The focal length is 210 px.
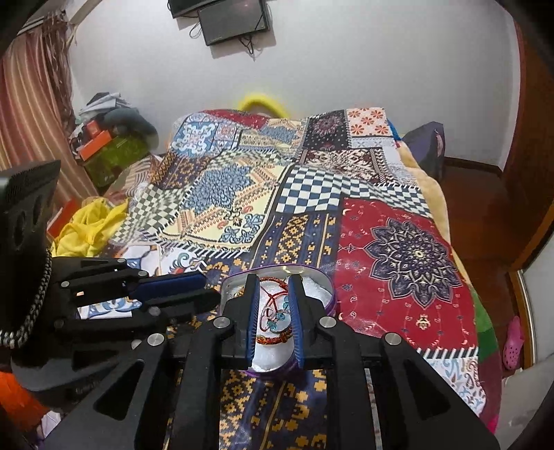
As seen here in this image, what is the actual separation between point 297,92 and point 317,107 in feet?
0.52

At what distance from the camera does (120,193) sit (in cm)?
89.5

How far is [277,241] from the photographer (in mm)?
243

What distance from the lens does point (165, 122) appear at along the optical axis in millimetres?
1392

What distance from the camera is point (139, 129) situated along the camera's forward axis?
133.9cm

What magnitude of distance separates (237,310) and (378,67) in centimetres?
141.2

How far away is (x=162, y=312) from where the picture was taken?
0.358ft

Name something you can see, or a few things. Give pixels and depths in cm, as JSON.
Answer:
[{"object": "small heart-shaped tin", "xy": [331, 294], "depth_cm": 15.2}]

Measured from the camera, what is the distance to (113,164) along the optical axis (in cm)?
120.5

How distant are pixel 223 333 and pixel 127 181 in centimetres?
120.9

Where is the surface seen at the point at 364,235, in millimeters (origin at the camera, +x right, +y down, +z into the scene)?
(103, 8, 218)

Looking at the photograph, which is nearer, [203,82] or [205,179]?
[205,179]

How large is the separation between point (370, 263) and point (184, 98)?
1.59m

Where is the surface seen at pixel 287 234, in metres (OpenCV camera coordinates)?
(0.020, 0.006, 0.247)

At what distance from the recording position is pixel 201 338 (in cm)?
6.7

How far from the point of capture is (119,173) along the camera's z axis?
1.27m

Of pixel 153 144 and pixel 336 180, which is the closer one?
pixel 336 180

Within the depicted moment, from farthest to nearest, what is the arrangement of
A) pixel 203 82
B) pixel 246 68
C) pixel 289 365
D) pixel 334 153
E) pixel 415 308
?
pixel 203 82, pixel 246 68, pixel 334 153, pixel 415 308, pixel 289 365
